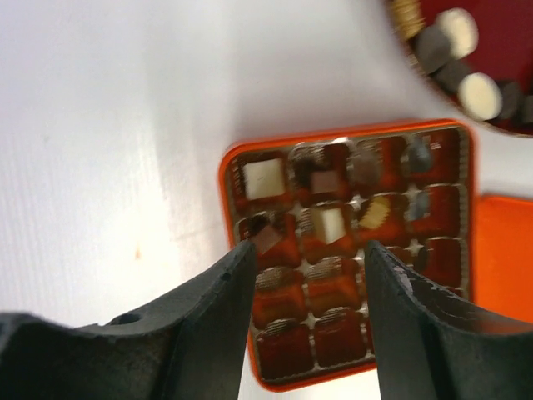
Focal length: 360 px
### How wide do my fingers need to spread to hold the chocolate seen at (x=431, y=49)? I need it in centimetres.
2.8

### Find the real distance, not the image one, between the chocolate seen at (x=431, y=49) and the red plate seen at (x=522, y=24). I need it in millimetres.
97

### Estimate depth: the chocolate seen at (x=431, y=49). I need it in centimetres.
27.0

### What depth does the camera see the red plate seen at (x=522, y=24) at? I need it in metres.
0.300

